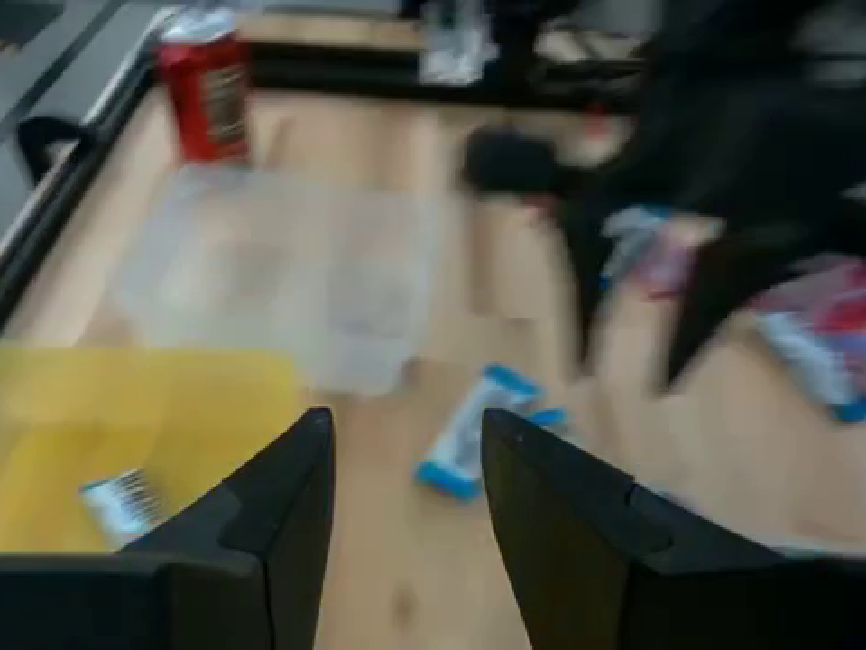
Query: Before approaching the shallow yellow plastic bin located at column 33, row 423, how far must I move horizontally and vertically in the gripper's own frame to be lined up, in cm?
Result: It's 20.2 cm left and 11.3 cm down in the gripper's frame.
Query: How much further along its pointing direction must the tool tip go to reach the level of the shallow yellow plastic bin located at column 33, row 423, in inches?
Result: Approx. 8.1 in.
